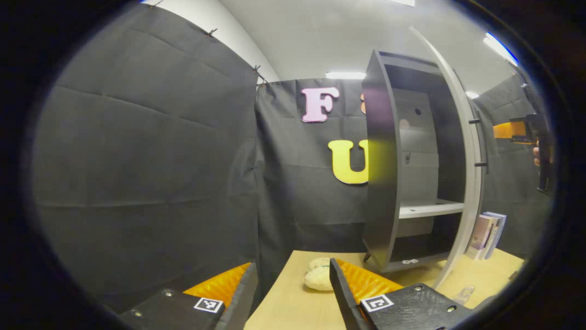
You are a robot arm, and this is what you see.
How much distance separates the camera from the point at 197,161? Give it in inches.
25.5 in
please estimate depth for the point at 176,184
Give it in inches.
21.1 in
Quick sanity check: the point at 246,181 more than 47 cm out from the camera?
yes
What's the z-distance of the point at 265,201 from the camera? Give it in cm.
101.3 cm
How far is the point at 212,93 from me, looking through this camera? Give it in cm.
73.2 cm
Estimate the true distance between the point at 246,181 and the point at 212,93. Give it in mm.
563 mm
